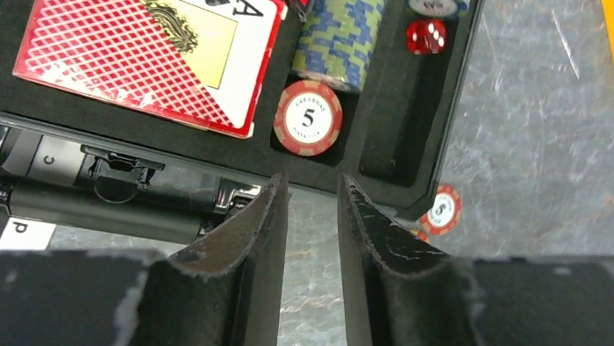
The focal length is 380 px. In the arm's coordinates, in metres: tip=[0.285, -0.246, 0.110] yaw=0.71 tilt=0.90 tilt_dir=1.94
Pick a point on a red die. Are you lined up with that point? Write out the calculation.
Red die: pixel (426, 30)
Where the gripper would land if it went straight down: (281, 170)
Offset right in the picture: about 0.092 m
Offset up in the picture: about 0.076 m
Picture right, in the arm's axes = (cos(yaw), sin(yaw)) = (cos(0.71), sin(0.71)) = (0.758, 0.652)
Picture up, in the arm's axes = (-sin(yaw), cos(yaw)) = (-0.652, 0.758)
Move = offset right * picture right + offset up * picture up = 0.092 * (0.758, 0.652) + 0.076 * (-0.652, 0.758) = (0.020, 0.118) m
Target = tip + move = (0.285, -0.246) + (0.020, 0.118) = (0.305, -0.128) m
Distance to move = sqrt(0.020^2 + 0.118^2) = 0.120 m
Lined up (within 0.02 m)? 0.120 >= 0.02, so no
